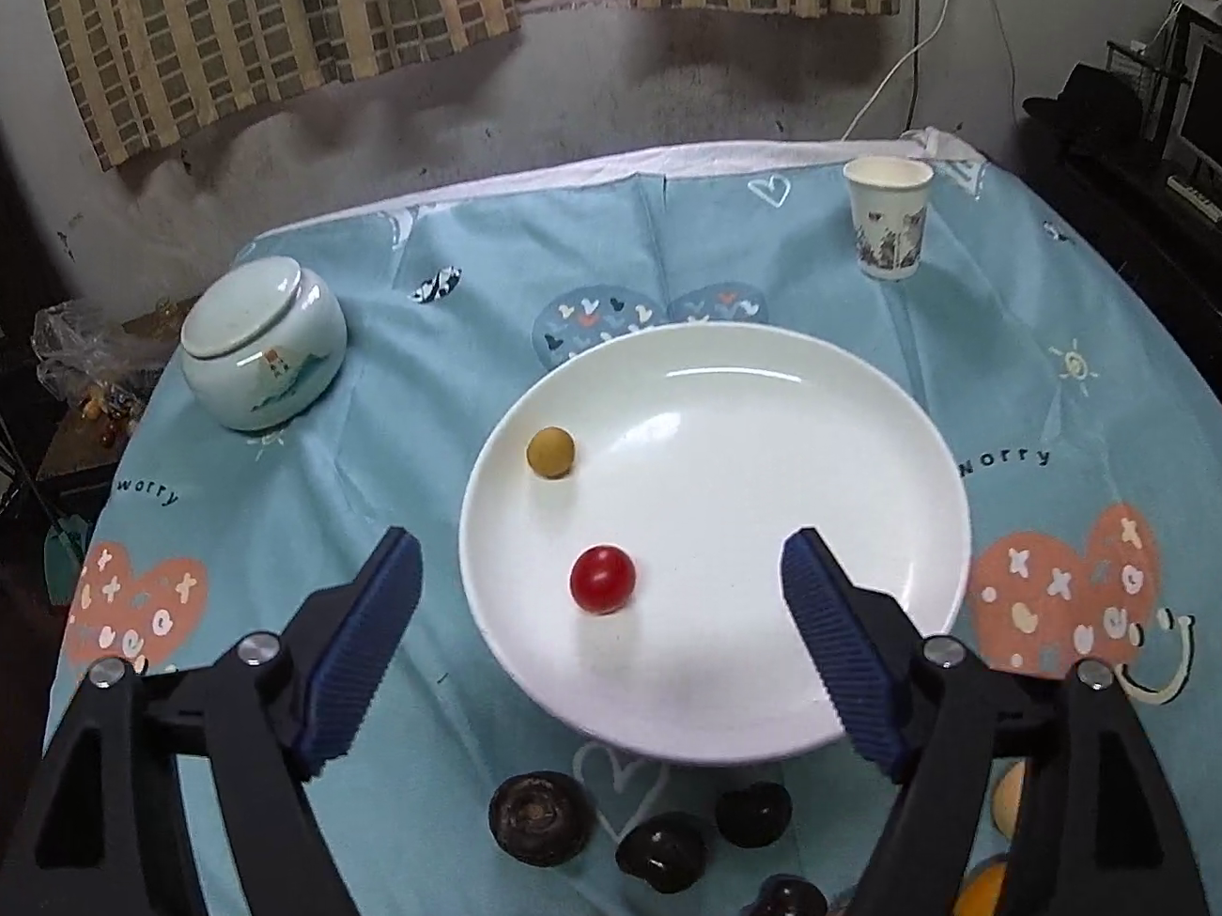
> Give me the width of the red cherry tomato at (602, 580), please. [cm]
3.0 cm
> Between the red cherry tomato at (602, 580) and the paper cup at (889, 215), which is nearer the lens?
The red cherry tomato
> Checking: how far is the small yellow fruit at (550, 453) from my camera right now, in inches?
12.2 in
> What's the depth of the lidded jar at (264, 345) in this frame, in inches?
13.5 in
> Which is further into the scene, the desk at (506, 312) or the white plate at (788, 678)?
The desk
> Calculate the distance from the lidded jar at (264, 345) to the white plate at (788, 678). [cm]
36.7 cm
